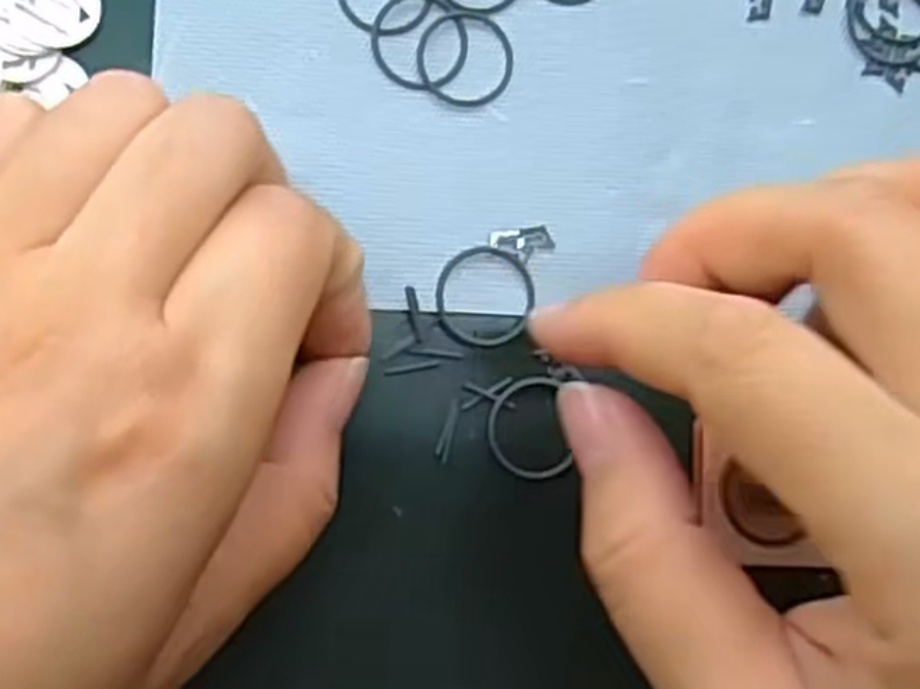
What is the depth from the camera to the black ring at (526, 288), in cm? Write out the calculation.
Edges: (484, 244), (484, 349)
Real size parallel to the image plane ~ 2.1 cm
Apparent size = 349 - 244 = 105 px
Focal length ~ 1070 px
Depth = focal length * real size / apparent size = 1070 * 2.1 / 105 = 21.4 cm
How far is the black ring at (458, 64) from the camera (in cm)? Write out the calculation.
Edges: (415, 60), (514, 60)
Real size parallel to the image plane ~ 2.1 cm
Apparent size = 514 - 415 = 99 px
Depth = focal length * real size / apparent size = 1070 * 2.1 / 99 = 22.7 cm
